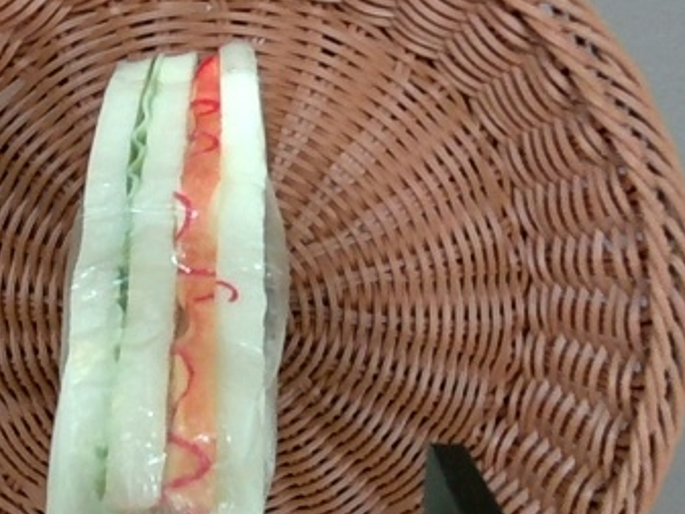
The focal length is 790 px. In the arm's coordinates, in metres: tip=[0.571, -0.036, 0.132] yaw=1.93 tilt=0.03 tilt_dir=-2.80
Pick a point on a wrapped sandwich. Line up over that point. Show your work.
Wrapped sandwich: at (170, 355)
Spot straight below the gripper: (201, 431)
Gap right in the image: about -0.008 m
Gap up in the image: about 0.013 m
Image right, in the arm's axes = (cos(yaw), sin(yaw)) = (cos(1.93), sin(1.93)) = (-0.352, 0.936)
Image up, in the arm's axes = (-sin(yaw), cos(yaw)) = (-0.936, -0.352)
Move = gap right * image right + gap up * image up = -0.008 * (-0.352, 0.936) + 0.013 * (-0.936, -0.352) = (-0.009, -0.012) m
New position = tip + move = (0.571, -0.036) + (-0.009, -0.012) = (0.562, -0.048) m
Length of the move = sqrt((-0.009)^2 + (-0.012)^2) = 0.015 m
Already lined up (within 0.02 m)? 0.015 < 0.02, so yes
